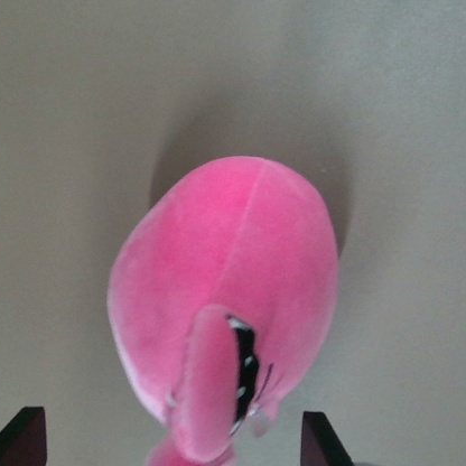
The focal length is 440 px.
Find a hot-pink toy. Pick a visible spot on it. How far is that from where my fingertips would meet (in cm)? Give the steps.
Where the fingertips would meet: at (174, 437), depth ~ 16.4 cm
Hot-pink toy: at (224, 279), depth ~ 19.9 cm
Ahead = object depth - fingertip depth = 19.9 - 16.4 = 3.5 cm
Right of the fingertips ~ 2.1 cm
Down from the fingertips ~ -6.0 cm
Total distance = sqrt(ahead**2 + right**2 + down**2) = sqrt(3.5**2 + 2.1**2 + (-6.0)**2) = 7.3 cm
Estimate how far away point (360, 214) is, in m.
0.286
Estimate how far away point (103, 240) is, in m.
0.359
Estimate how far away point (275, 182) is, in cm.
23.4
